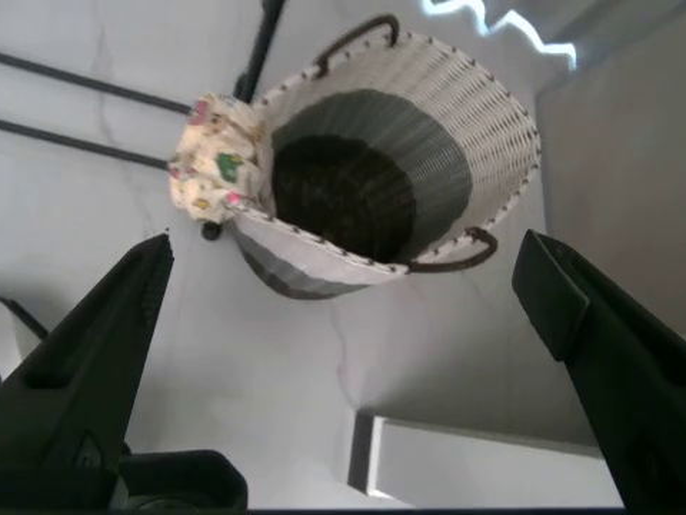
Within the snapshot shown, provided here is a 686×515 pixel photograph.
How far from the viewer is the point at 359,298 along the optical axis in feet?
3.523

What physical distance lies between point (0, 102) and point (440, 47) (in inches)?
33.36

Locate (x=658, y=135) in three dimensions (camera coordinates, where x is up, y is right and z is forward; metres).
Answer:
(0.292, 0.749, 1.149)

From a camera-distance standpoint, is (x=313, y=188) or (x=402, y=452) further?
(x=313, y=188)

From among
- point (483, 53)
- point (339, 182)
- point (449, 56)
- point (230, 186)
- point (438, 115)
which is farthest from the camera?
point (483, 53)

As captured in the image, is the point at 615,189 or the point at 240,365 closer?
the point at 240,365

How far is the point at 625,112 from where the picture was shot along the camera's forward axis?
1.229m

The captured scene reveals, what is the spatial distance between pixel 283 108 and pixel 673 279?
37.21 inches

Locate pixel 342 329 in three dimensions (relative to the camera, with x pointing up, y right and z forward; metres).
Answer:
(-0.162, -0.004, 1.039)

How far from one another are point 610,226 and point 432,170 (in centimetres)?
55.7

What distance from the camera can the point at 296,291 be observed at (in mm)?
911

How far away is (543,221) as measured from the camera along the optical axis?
53.90 inches

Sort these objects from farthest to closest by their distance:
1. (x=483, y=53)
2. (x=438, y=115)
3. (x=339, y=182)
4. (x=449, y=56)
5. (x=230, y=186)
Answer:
(x=483, y=53) → (x=339, y=182) → (x=438, y=115) → (x=449, y=56) → (x=230, y=186)

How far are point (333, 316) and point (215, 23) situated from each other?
2.487 feet

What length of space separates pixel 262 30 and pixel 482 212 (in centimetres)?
43.4

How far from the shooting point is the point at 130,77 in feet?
3.239

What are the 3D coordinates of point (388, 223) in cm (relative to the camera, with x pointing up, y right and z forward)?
(7.4, 9.7, 104.3)

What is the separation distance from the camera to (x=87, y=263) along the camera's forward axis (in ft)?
2.857

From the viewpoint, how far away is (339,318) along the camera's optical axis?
1.043 metres

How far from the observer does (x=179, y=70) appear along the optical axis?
3.393ft

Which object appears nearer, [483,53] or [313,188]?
[313,188]

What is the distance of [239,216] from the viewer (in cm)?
58.6

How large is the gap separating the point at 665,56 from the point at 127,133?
1.279 metres
